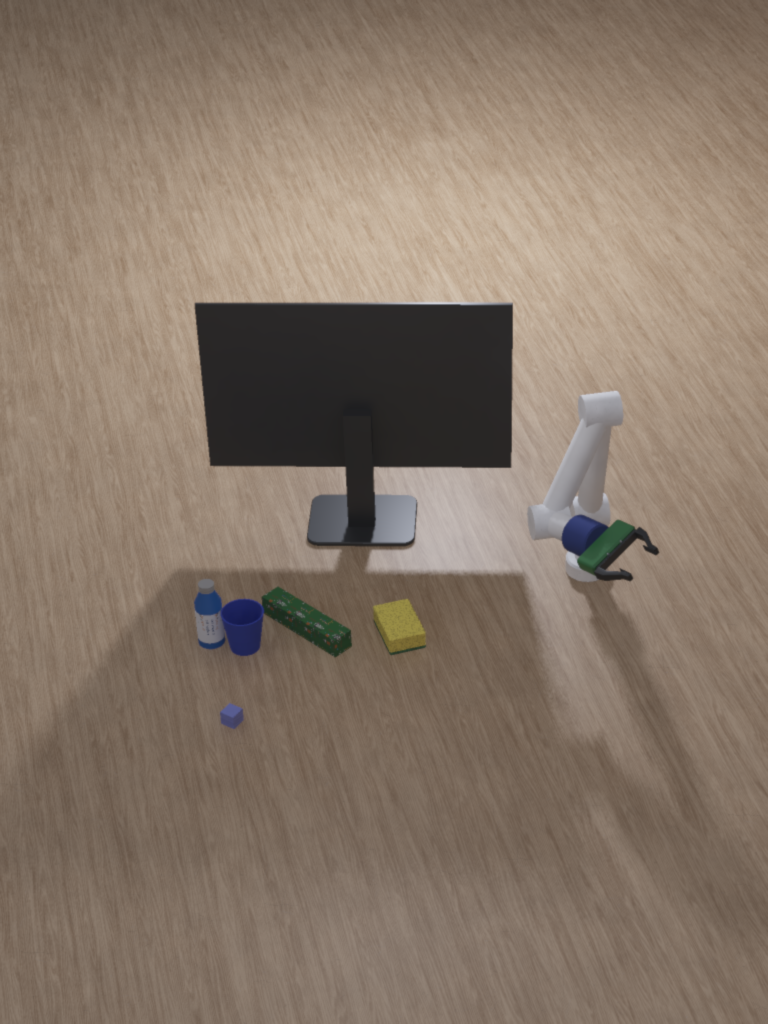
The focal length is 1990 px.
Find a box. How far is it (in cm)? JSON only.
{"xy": [307, 621], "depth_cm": 377.4}
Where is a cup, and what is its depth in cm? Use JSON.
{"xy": [243, 625], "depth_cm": 370.5}
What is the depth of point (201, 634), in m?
3.767
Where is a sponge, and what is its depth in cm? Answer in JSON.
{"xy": [399, 627], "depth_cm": 375.7}
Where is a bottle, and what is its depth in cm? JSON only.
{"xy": [209, 616], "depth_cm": 373.5}
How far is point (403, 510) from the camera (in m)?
4.109
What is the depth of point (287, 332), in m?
3.836
